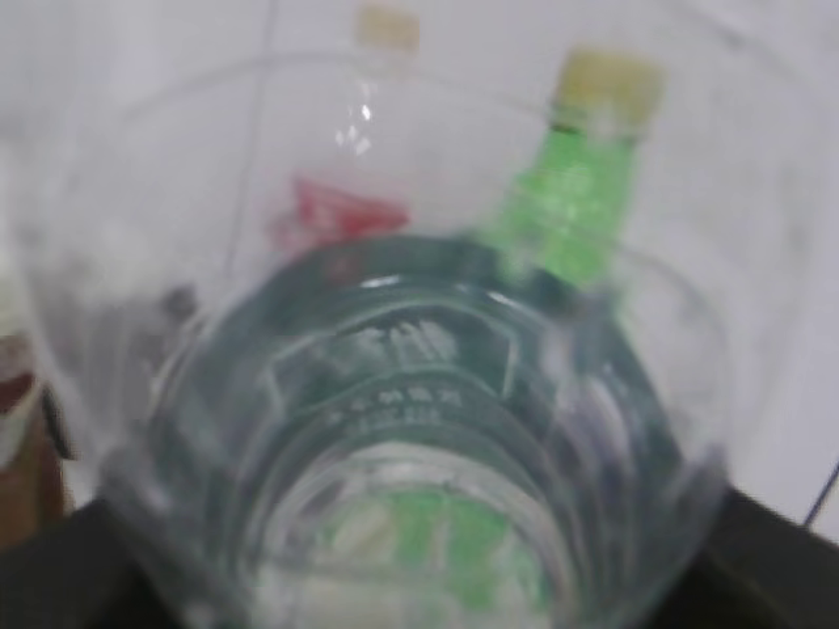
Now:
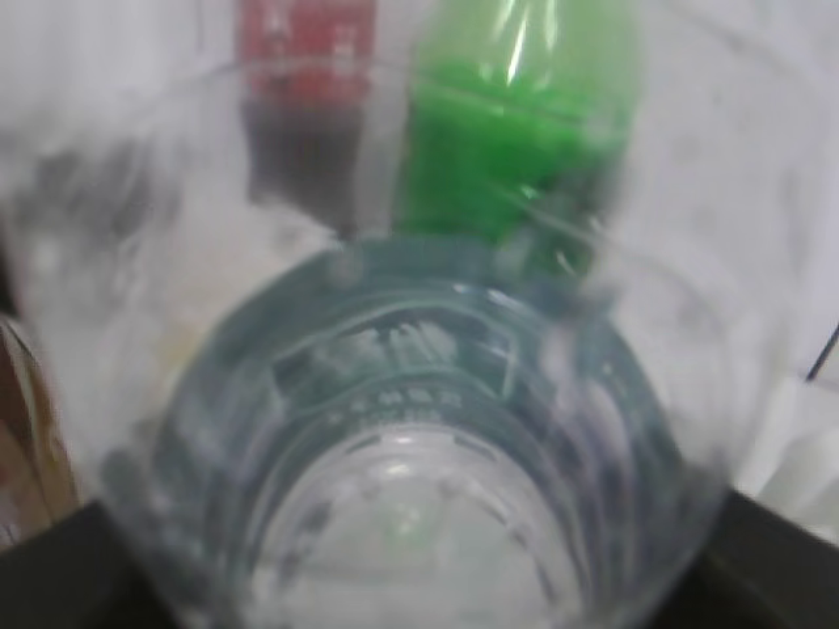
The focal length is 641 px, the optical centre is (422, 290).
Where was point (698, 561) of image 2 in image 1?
on the gripper
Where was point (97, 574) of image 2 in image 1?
on the gripper
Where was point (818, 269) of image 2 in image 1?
hidden
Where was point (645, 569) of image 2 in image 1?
on the gripper
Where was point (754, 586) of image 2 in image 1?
on the gripper
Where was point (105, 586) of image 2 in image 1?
on the gripper
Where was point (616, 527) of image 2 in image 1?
on the gripper
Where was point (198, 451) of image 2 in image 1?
on the gripper
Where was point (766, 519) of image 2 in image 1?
on the gripper
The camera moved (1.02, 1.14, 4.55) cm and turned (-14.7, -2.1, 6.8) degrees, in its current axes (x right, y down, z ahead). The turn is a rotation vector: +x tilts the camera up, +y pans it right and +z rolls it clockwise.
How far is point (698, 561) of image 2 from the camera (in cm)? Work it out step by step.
In image 1: it moves with the camera, so can't triangulate
Depth by eye ≈ 6.5 cm
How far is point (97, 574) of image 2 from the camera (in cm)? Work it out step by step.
In image 1: it moves with the camera, so can't triangulate
Depth by eye ≈ 6.3 cm
